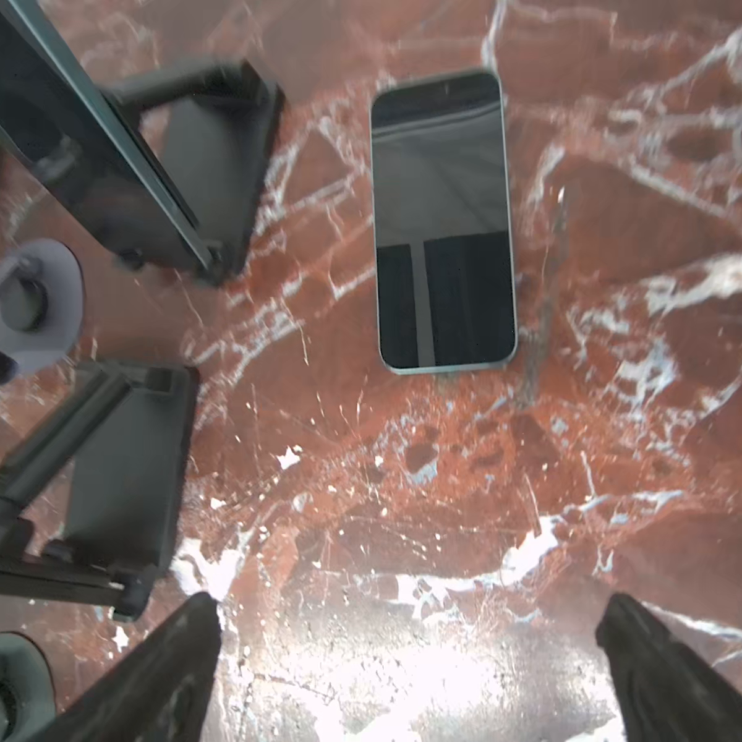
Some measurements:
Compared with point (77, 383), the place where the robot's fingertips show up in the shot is lower.
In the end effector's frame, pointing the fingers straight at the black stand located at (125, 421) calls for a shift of 164 mm to the left and 48 mm down.
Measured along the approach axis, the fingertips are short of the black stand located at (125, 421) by 151 mm.
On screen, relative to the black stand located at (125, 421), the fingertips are lower.
